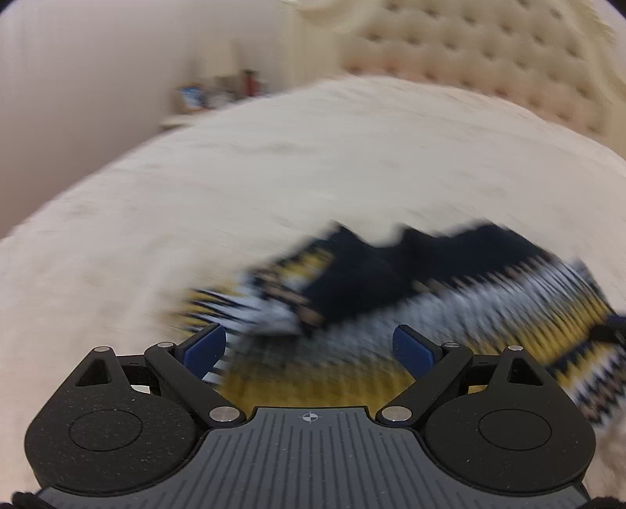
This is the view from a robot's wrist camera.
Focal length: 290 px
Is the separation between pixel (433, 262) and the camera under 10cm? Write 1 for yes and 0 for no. 0
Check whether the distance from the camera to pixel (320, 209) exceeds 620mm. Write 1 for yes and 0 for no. 0
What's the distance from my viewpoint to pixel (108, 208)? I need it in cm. Approximately 36.6cm.
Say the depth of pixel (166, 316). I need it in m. Roughly 0.230m from the viewpoint.
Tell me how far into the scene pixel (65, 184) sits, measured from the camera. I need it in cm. 83.6cm, roughly.
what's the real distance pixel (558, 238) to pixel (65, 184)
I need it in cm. About 147.6cm.
